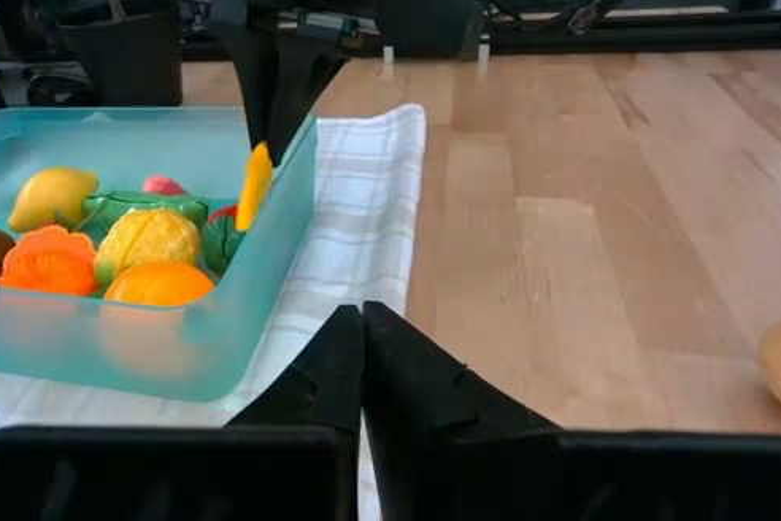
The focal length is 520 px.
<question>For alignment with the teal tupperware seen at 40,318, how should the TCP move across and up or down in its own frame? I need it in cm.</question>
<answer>left 12.5 centimetres and down 4.8 centimetres</answer>
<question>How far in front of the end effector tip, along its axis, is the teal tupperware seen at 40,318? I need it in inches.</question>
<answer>3.6 inches</answer>
